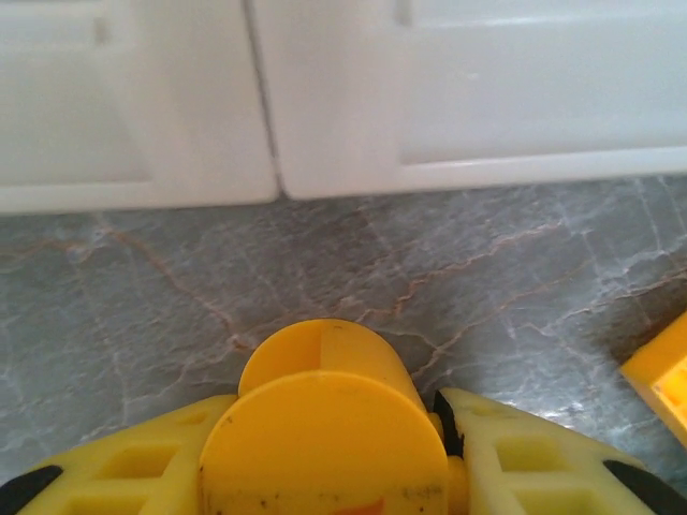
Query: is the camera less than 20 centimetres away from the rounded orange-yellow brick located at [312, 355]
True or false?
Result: True.
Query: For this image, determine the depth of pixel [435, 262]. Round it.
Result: 9 centimetres.
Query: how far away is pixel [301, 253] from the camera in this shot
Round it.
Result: 9 centimetres.
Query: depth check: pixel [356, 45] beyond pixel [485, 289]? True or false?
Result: False.
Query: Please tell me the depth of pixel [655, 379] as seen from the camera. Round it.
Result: 8 centimetres.
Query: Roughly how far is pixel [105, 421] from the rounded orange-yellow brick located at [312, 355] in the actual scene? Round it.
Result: 5 centimetres.
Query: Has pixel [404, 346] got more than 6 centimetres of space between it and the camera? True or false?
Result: True.
